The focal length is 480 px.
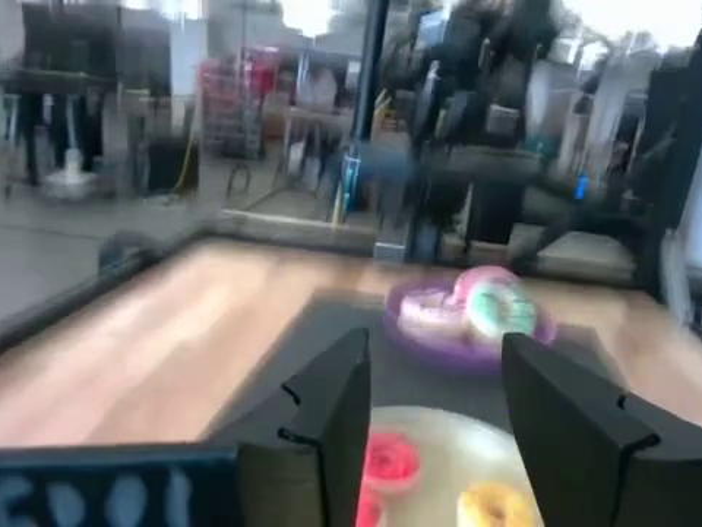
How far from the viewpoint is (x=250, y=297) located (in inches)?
23.00

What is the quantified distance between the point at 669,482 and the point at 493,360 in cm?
40.6

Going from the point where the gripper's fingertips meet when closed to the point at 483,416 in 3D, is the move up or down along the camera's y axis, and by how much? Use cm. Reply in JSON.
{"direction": "down", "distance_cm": 10.2}

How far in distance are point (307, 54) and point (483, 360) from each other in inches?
139.12

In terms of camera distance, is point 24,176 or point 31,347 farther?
point 24,176

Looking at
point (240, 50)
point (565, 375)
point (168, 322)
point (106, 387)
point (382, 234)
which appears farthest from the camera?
point (240, 50)

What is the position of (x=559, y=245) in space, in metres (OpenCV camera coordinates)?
(0.366, -0.032, 0.798)

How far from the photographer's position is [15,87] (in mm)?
3569

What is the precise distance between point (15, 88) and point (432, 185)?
3.94 metres

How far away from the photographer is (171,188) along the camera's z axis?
3808 millimetres

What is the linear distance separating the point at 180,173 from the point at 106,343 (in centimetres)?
358.6

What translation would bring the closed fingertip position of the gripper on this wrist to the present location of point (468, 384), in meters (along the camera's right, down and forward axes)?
(0.084, 0.087, 0.304)

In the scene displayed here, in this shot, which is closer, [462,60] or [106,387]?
[106,387]

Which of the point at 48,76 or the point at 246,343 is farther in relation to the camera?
the point at 48,76

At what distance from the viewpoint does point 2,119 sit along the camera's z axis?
12.088ft

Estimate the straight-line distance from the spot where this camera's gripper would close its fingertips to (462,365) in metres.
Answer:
0.35

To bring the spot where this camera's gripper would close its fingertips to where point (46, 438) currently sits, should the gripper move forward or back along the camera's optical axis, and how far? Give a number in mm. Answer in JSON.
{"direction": "forward", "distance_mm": 230}

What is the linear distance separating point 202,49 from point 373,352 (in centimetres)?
365.6

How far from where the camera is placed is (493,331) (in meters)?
0.47

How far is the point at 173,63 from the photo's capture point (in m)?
3.58

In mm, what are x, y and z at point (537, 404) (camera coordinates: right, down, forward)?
(34, 26, 83)

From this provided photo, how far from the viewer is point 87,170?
3.74 m

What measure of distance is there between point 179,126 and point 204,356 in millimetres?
3626

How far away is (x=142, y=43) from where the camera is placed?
11.595 ft

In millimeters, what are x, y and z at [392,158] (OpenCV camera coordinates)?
(65, -158, 716)

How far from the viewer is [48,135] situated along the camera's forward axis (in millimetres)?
3659

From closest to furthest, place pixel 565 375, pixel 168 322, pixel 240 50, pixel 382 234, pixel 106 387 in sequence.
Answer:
1. pixel 565 375
2. pixel 106 387
3. pixel 168 322
4. pixel 382 234
5. pixel 240 50
